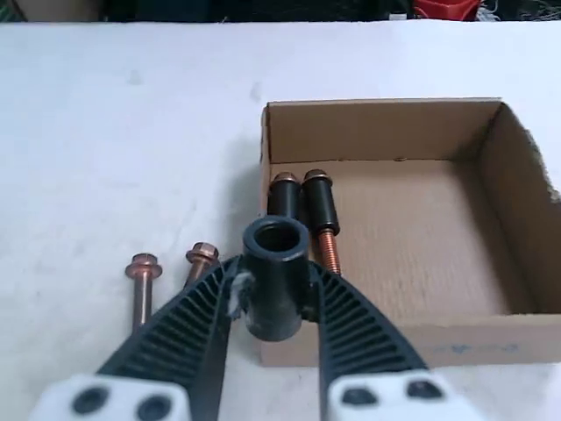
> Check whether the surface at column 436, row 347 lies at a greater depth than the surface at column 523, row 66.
No.
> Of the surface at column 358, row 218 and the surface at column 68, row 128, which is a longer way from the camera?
The surface at column 68, row 128.
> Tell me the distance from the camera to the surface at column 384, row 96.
35.7 cm.
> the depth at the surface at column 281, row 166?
30.2 cm.
